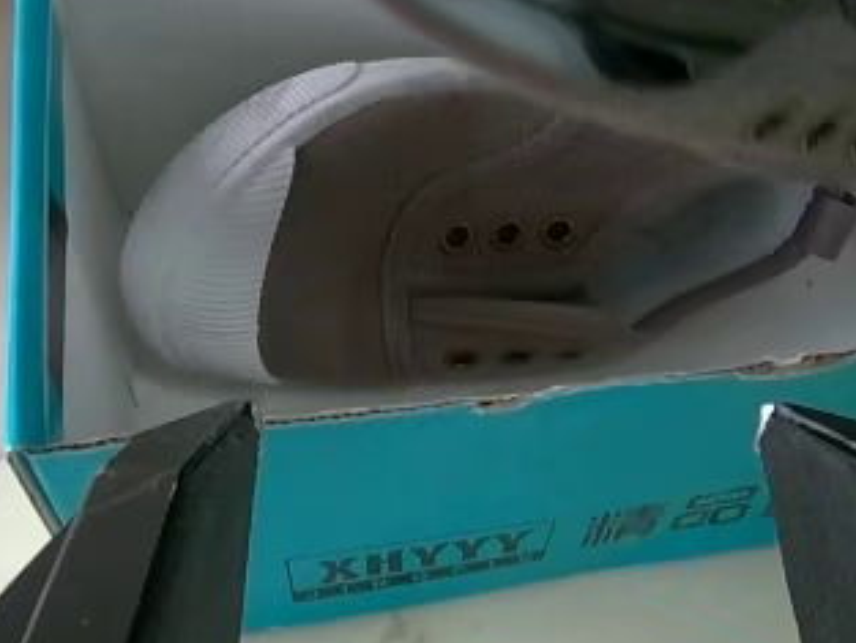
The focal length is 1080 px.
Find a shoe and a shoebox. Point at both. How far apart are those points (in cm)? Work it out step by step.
Shoe: at (389, 222), depth ≈ 19.8 cm
Shoebox: at (433, 507), depth ≈ 18.2 cm
Gap across the image ≈ 5.1 cm
Depth gap = 19.8 - 18.2 = 1.6 cm
Total distance = √(gap across the image² + depth gap²) = √(5.1² + 1.6²) = 5.3 cm
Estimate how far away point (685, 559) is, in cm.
22.9
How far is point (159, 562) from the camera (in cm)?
7.0
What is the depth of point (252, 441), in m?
0.10
